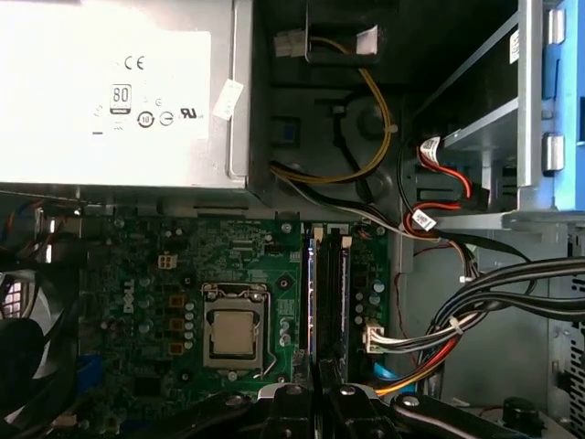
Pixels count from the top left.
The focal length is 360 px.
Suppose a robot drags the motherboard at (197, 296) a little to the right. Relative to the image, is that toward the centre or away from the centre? toward the centre
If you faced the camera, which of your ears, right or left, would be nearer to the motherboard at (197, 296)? right
